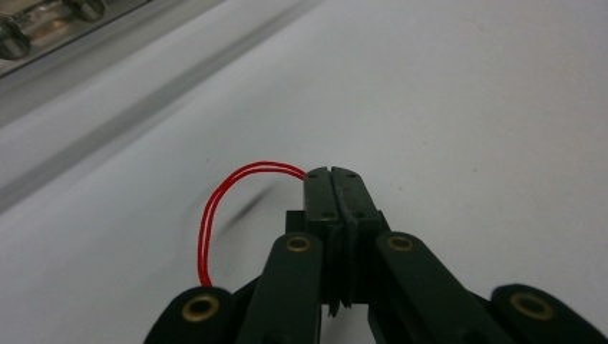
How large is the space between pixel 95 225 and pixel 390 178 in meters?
0.121

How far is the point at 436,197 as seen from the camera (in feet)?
0.434

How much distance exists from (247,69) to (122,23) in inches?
3.00

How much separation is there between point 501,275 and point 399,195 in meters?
0.048

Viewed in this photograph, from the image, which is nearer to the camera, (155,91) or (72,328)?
(72,328)

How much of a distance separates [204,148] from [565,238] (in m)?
0.157

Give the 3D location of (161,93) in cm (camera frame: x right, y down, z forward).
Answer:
(-6.9, -3.8, 14.9)

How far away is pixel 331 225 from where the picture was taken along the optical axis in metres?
0.079

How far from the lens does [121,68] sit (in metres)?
0.155

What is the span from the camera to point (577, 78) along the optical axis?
0.547 ft

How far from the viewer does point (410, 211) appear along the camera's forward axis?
129mm

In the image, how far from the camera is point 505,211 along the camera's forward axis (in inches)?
5.15

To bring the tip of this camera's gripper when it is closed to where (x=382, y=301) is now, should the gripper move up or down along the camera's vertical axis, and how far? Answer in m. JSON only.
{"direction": "down", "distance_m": 0.022}

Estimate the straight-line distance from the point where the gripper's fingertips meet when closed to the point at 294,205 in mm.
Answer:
20

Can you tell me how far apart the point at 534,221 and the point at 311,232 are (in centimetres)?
10.7

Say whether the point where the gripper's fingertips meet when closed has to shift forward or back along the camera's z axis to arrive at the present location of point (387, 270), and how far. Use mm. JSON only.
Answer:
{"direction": "back", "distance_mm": 49}

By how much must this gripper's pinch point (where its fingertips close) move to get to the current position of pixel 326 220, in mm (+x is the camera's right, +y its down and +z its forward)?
(-4, 5, -35)

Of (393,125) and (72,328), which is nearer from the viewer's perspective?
(72,328)

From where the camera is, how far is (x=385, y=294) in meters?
0.069

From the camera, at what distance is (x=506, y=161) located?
0.465 ft

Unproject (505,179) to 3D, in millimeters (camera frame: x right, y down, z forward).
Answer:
(89, 3, 138)

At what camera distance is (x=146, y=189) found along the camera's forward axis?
0.128 meters

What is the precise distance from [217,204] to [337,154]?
0.056 m

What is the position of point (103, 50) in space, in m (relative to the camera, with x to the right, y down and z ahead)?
(-0.103, -0.063, 0.159)

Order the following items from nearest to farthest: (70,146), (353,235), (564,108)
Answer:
(353,235), (70,146), (564,108)

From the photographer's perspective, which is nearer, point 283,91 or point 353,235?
point 353,235

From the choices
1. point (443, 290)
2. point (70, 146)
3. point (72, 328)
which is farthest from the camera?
point (70, 146)
